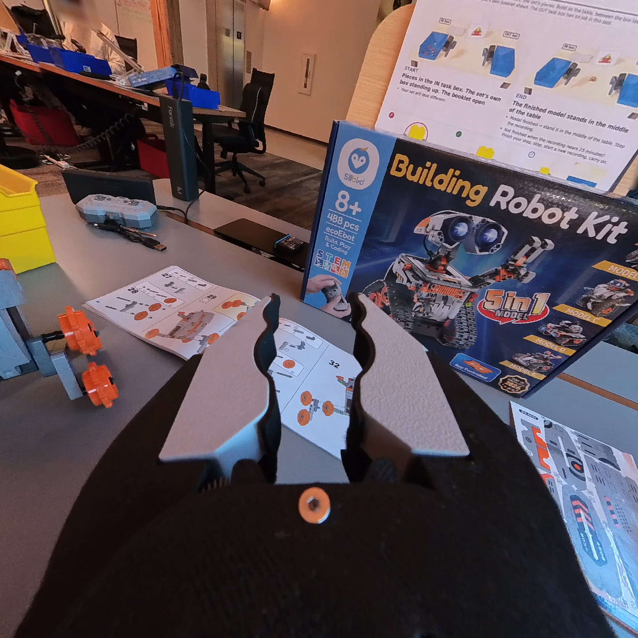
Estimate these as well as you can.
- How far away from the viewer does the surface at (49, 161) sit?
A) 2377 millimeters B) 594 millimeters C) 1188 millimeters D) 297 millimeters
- A
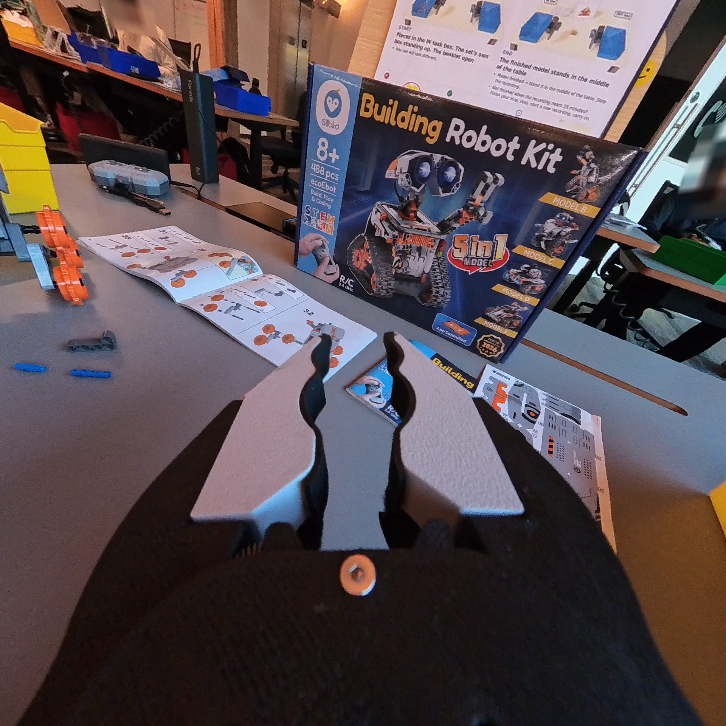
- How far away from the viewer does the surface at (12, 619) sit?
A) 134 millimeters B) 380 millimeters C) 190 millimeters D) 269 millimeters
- A
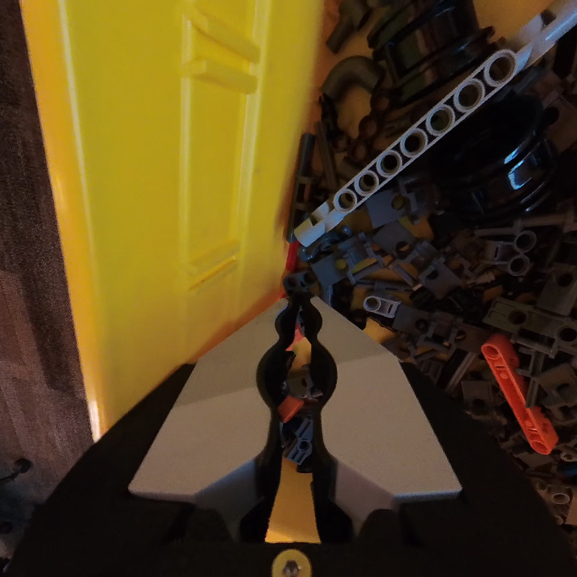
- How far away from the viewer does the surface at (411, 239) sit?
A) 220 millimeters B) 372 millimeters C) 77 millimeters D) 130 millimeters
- D
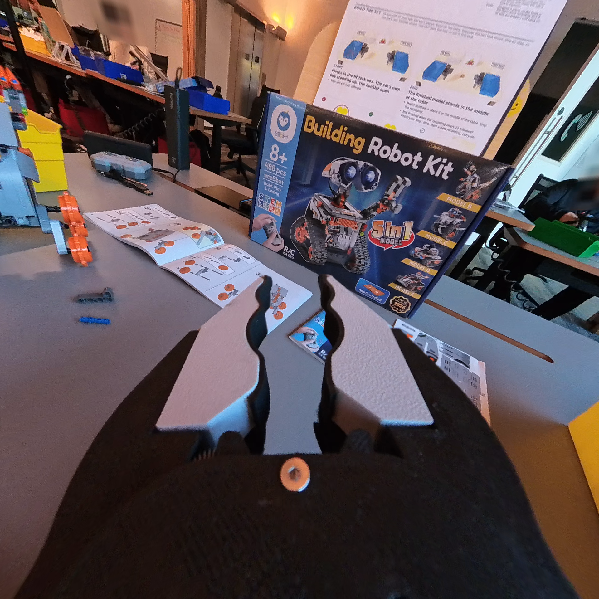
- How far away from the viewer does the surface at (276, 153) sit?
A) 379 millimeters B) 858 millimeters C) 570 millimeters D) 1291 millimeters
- A
